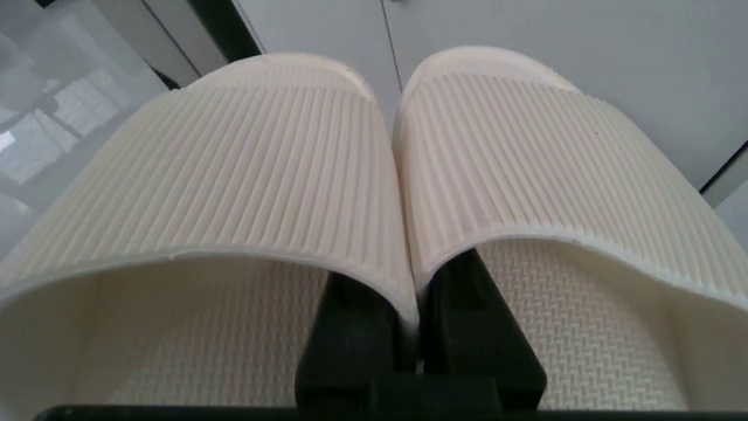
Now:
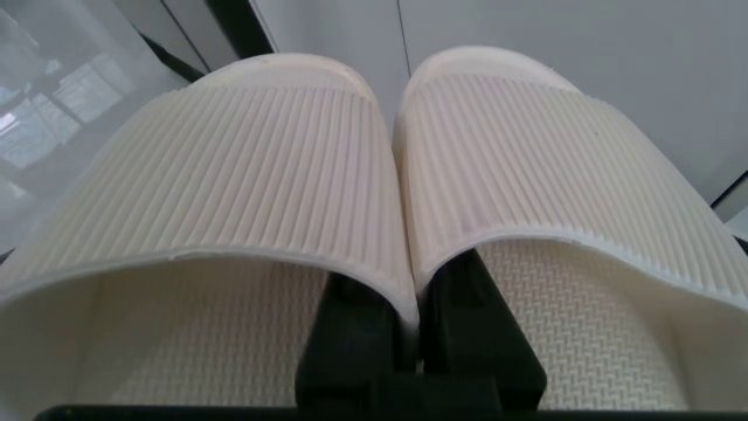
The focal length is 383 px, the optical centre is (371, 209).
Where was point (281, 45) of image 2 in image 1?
hidden
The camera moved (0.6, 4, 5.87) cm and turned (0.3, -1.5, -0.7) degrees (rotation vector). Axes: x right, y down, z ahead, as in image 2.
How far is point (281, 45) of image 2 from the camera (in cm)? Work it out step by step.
Match in image 1: hidden, so can't triangulate
Depth by eye ≈ 51.8 cm
